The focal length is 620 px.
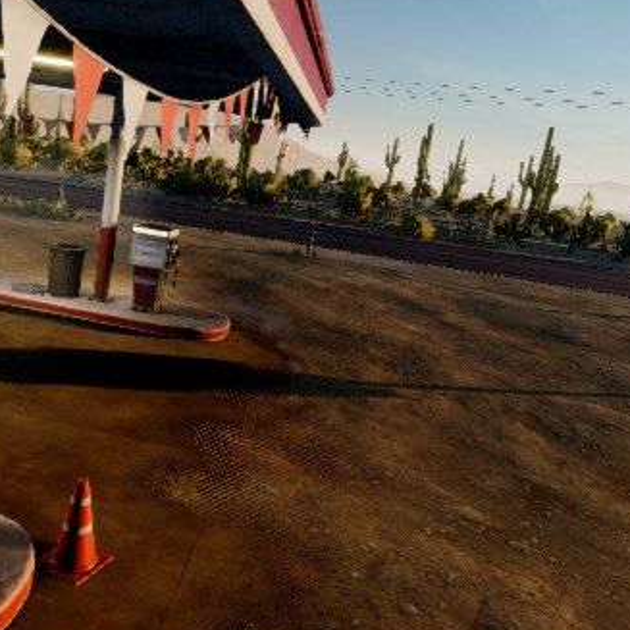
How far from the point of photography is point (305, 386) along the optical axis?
9.37 meters

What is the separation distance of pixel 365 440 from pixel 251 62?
4.68 m

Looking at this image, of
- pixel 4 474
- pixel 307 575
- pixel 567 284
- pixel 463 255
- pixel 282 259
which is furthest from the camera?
pixel 463 255

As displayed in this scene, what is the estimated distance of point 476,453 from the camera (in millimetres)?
8122

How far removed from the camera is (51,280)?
10709mm

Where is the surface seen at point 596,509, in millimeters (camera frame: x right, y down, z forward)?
(3025, 2101, 7202)

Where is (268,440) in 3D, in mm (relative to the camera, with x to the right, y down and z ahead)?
(-590, 1479, 7449)

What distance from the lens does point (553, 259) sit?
3026 cm

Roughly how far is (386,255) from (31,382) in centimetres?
1562

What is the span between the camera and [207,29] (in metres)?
5.56

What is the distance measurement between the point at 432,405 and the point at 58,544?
19.8ft

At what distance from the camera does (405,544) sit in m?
5.86

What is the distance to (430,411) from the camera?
361 inches

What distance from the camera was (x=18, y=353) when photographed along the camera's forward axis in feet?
27.6

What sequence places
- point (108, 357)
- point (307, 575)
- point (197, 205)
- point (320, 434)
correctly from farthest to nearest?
point (197, 205)
point (108, 357)
point (320, 434)
point (307, 575)

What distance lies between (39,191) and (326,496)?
2291 centimetres

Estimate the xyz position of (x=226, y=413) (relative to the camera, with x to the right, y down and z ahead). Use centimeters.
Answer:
(-117, 123, 787)

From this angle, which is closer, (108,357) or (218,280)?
(108,357)

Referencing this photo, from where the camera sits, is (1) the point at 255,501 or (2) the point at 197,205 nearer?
(1) the point at 255,501

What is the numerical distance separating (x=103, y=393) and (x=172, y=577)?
3.47 metres

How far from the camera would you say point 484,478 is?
749 centimetres

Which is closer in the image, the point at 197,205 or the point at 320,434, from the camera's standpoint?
the point at 320,434

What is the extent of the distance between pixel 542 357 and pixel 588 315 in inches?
206
